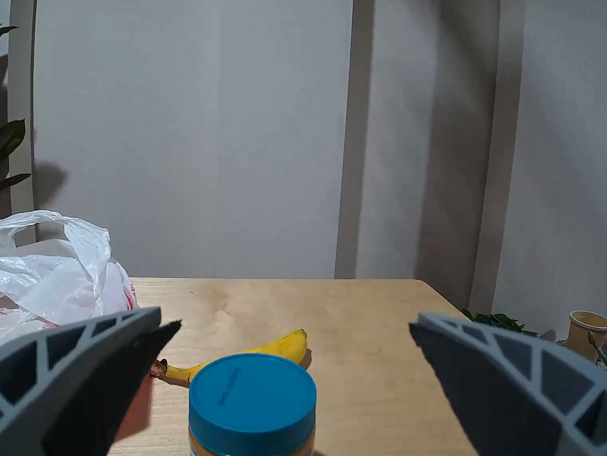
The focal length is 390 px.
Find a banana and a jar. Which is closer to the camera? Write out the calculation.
Banana: at (299, 347), depth ≈ 38.0 cm
Jar: at (249, 402), depth ≈ 20.5 cm
Compare the depths: 20.5 < 38.0
Closer: jar
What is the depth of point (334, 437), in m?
0.298
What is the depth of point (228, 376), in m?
0.226
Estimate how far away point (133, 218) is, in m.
1.666
